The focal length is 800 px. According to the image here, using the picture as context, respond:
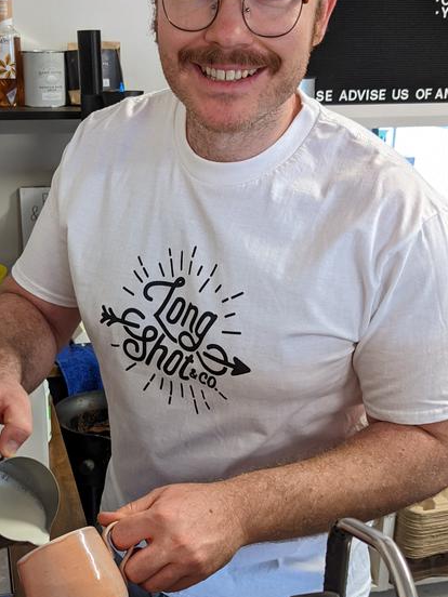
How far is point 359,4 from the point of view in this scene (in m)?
2.33

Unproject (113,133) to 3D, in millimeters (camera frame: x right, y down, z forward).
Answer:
(-188, -280, 1345)

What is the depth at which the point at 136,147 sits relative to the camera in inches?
51.7

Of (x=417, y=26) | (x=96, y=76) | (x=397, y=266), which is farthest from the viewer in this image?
(x=417, y=26)

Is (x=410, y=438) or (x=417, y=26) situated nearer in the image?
(x=410, y=438)

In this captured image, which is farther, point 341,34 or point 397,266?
point 341,34

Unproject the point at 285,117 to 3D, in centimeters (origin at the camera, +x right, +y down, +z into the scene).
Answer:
(9, -27, 121)

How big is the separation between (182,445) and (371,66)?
156cm

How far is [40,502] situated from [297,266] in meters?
0.49

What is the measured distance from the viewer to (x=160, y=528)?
88cm

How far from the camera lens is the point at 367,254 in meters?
1.11

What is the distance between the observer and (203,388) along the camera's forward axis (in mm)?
1207

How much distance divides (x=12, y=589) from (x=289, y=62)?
33.7 inches

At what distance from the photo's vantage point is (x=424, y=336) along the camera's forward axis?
1.09 meters

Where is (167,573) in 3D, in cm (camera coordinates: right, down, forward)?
(-6, 30, 88)

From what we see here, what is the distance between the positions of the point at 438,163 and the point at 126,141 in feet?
5.66

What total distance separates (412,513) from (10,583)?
1.46 metres

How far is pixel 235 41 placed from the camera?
3.66 ft

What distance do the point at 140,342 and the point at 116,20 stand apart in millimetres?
1285

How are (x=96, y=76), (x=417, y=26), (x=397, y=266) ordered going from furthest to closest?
(x=417, y=26), (x=96, y=76), (x=397, y=266)

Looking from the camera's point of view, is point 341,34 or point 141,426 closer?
point 141,426

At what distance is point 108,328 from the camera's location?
127 cm

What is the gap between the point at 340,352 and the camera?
45.8 inches
